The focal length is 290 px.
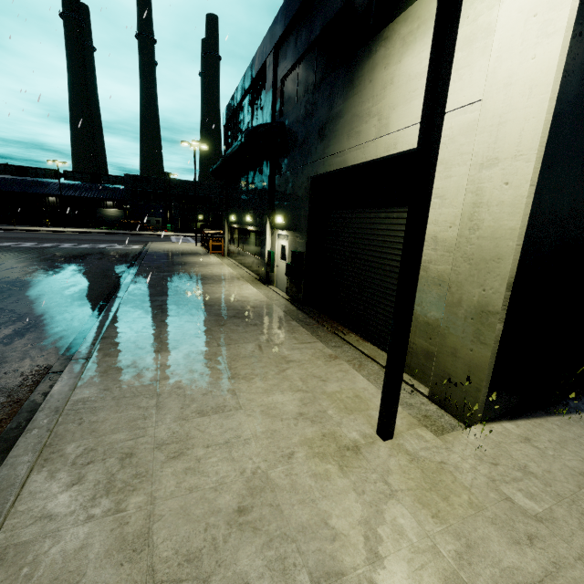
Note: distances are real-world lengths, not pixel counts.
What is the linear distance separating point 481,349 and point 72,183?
72.5 meters

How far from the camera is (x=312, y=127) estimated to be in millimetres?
9688

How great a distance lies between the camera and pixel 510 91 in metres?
3.96

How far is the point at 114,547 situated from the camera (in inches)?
102

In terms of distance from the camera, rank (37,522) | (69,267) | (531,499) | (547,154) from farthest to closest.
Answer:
(69,267), (547,154), (531,499), (37,522)

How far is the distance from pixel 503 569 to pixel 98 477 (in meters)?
4.13

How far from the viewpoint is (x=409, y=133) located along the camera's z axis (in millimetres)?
5891

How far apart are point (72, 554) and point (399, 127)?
7.95 metres

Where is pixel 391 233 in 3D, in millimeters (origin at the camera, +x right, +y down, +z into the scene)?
(2340, -1391, 6902)

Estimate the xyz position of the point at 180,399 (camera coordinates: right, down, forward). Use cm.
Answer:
(-182, 175, 476)

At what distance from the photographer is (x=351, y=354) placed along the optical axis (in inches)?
282

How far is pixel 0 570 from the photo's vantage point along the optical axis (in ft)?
7.82

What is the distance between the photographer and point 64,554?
2.52 m

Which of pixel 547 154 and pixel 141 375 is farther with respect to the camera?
pixel 141 375

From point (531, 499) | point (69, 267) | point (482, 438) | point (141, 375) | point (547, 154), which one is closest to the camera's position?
point (531, 499)

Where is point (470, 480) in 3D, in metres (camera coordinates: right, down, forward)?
(2.15, 2.28, 3.53)

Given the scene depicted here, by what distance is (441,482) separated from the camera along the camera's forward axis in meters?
3.48

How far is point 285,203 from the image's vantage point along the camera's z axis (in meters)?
12.2

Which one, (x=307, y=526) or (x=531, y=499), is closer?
(x=307, y=526)

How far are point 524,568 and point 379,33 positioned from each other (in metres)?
9.45

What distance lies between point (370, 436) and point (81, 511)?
344cm

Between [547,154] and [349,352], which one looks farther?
[349,352]

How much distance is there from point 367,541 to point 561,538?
1.97m
